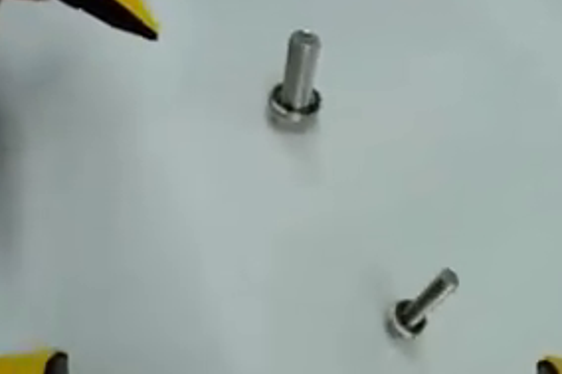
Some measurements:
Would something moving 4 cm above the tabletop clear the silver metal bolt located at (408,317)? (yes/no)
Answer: no
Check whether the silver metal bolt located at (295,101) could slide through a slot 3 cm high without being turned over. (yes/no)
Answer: no
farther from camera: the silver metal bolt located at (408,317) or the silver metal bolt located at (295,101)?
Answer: the silver metal bolt located at (295,101)
